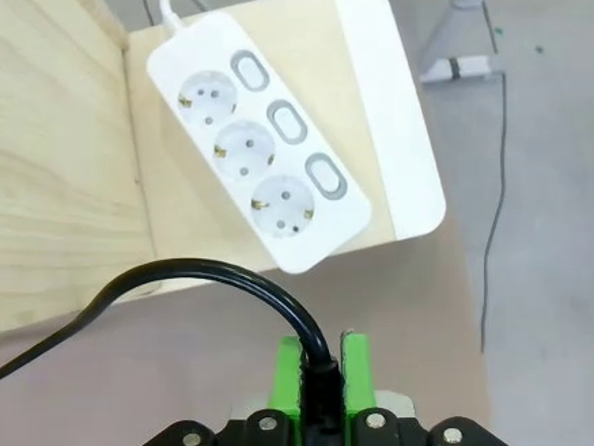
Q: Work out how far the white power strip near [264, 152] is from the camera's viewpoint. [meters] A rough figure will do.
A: 0.31 metres.
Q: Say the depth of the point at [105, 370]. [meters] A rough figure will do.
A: 0.38 metres.
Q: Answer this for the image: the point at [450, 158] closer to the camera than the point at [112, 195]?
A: No.
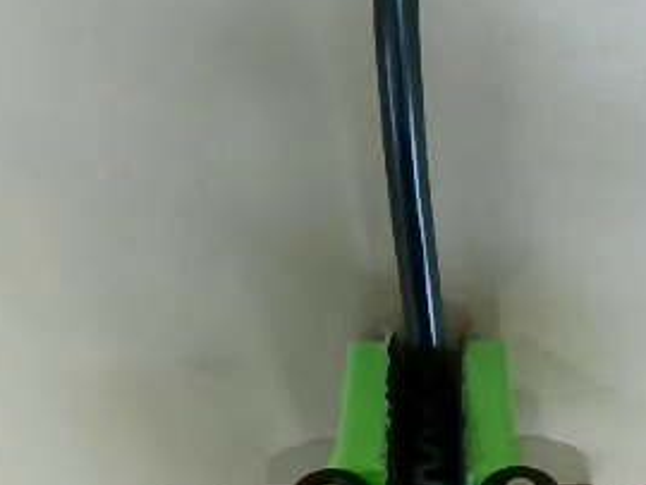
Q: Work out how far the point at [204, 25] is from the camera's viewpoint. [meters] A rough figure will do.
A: 0.14 metres.
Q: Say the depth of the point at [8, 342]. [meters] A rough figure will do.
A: 0.16 metres.
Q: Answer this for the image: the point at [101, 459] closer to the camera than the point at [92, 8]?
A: No.
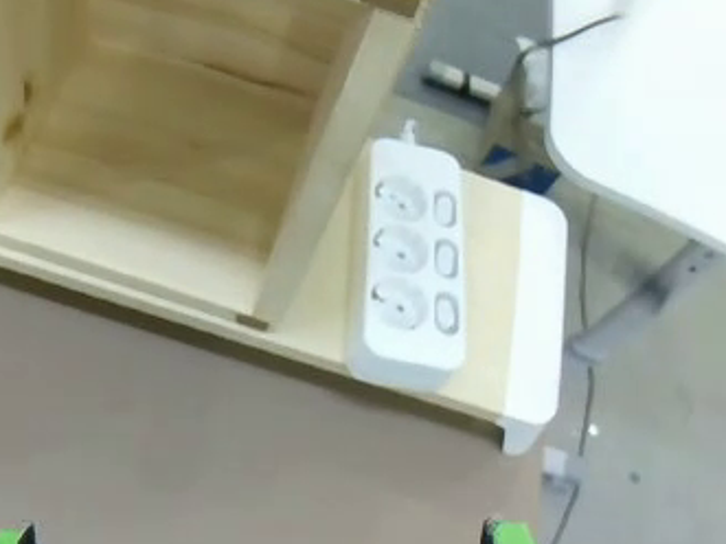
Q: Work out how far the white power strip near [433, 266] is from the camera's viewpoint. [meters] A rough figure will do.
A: 0.53 metres.
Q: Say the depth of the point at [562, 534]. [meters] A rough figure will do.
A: 1.61 metres.
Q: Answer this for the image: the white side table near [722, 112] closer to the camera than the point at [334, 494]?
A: No.
